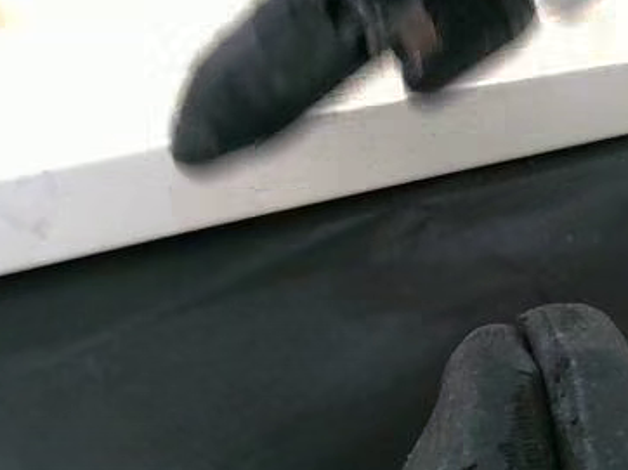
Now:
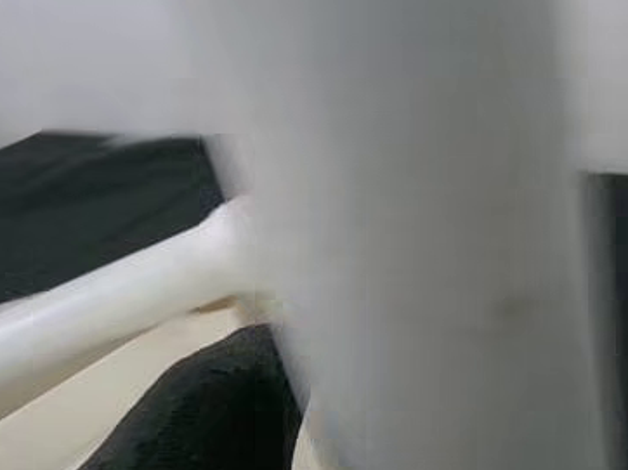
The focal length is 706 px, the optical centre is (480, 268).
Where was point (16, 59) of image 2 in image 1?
out of view
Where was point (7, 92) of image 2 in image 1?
out of view
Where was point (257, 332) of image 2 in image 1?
on the gripper
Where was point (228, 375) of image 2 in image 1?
on the gripper
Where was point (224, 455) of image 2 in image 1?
on the gripper
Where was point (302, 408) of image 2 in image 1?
on the gripper
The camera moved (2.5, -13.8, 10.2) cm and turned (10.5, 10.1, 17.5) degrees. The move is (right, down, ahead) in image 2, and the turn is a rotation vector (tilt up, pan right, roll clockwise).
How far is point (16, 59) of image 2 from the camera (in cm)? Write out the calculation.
Match in image 1: out of view, so can't triangulate
Depth by eye ~ 80.2 cm
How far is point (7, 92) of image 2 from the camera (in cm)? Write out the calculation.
Match in image 1: out of view, so can't triangulate
Depth by eye ~ 83.4 cm
